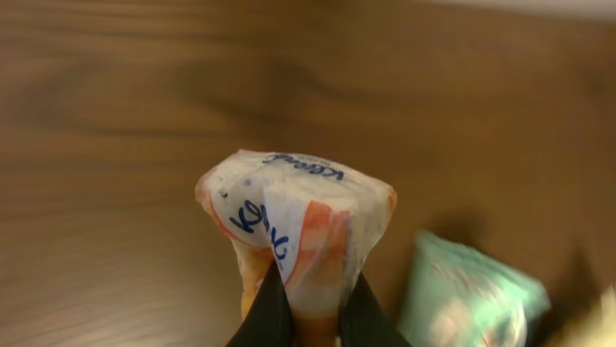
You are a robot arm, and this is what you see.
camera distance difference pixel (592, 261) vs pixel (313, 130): 7 cm.
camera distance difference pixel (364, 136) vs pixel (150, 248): 5 cm.
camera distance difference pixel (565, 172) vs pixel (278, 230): 24 cm.
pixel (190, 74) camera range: 22 cm.
